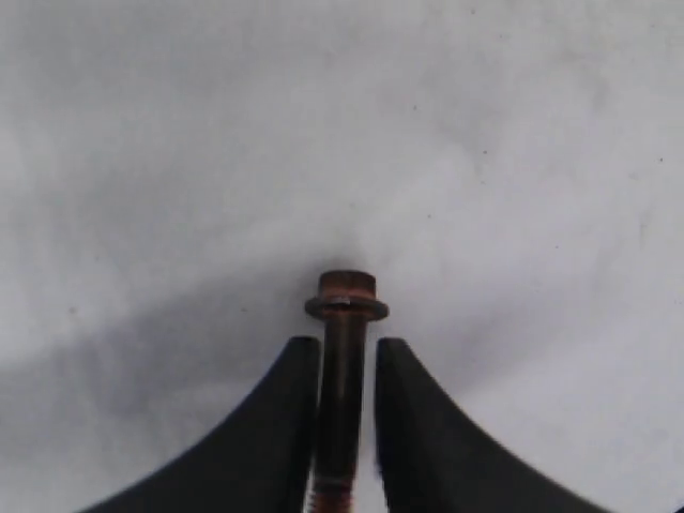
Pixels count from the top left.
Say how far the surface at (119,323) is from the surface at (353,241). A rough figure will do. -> 2 inches.
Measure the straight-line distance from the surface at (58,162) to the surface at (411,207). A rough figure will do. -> 3 inches.
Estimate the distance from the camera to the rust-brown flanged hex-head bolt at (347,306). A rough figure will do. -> 5 inches.
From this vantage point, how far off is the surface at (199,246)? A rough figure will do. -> 5 inches.
